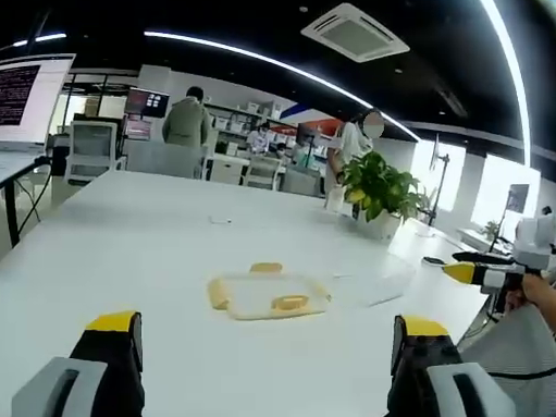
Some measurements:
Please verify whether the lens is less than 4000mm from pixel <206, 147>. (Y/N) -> Y
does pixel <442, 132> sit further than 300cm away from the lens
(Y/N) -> Y
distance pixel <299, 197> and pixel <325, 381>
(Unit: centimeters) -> 119.3cm
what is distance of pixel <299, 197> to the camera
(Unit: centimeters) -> 136.6cm
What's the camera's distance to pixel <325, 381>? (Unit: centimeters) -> 20.5cm
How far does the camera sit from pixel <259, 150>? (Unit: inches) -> 202.8in
